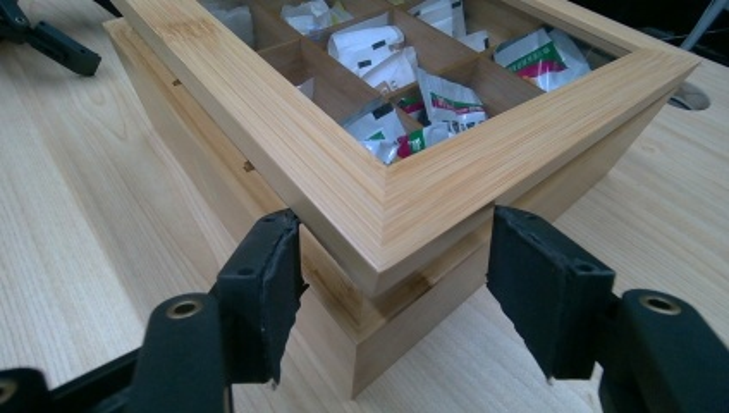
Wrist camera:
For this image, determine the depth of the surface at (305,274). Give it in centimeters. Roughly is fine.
About 11 centimeters
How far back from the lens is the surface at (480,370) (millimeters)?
About 174 millimeters
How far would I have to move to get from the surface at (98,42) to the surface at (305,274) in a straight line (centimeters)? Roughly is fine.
About 35 centimeters
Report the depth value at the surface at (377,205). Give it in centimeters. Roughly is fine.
About 9 centimeters
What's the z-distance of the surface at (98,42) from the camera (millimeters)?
About 330 millimeters
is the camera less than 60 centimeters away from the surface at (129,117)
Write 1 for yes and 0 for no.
1
